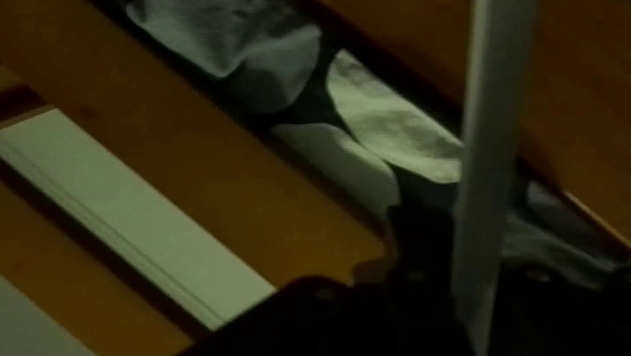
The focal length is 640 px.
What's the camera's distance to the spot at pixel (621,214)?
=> 30.9 centimetres
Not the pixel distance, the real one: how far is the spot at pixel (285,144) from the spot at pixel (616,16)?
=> 17.2 centimetres
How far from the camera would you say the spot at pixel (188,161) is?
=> 35.4 centimetres
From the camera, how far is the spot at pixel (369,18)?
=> 30.3 centimetres
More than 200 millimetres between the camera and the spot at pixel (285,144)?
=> yes
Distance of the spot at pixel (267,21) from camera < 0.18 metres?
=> no
